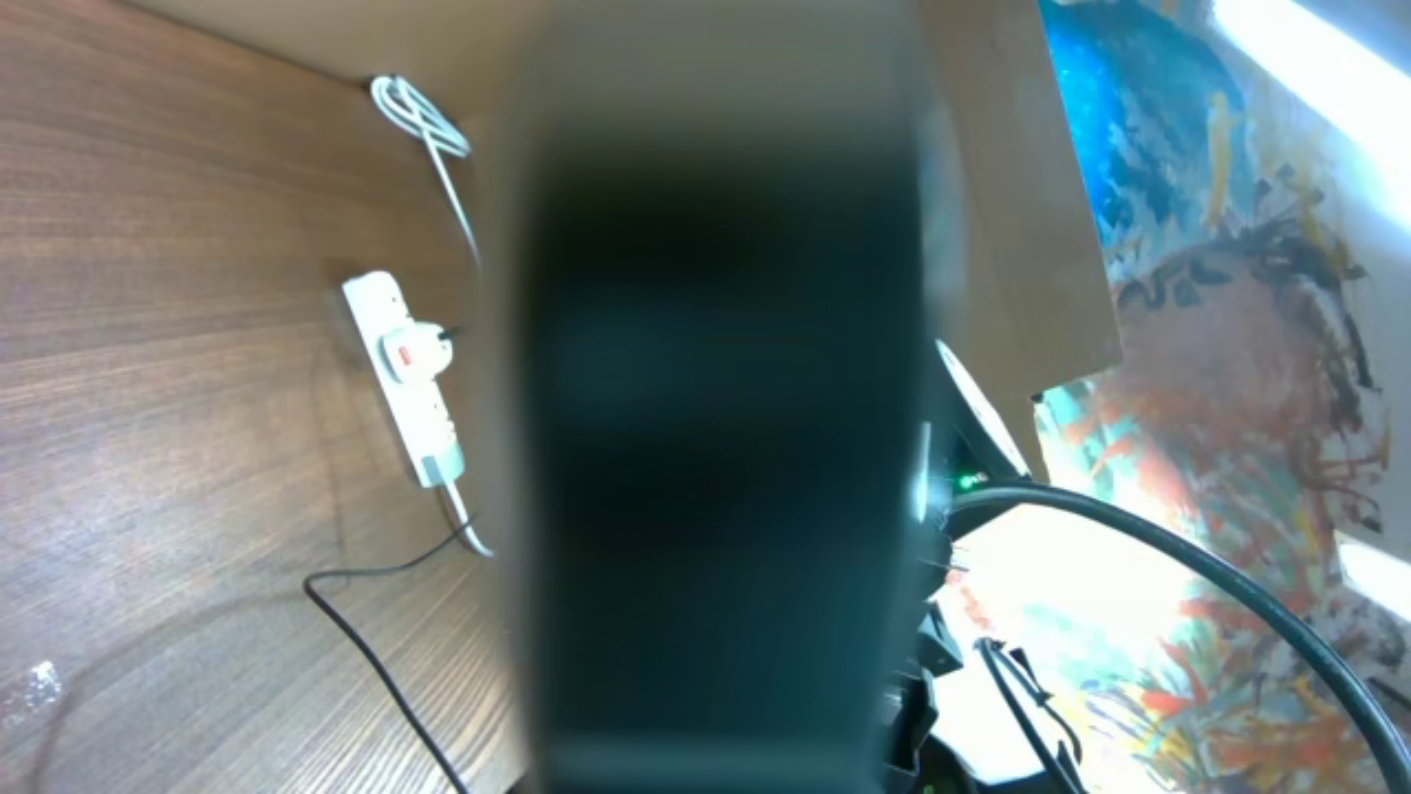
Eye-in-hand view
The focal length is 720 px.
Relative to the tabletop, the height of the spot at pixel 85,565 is 0 mm.
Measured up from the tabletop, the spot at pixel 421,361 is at 51 mm.
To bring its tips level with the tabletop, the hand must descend 357 mm.
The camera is 383 mm above the tabletop.
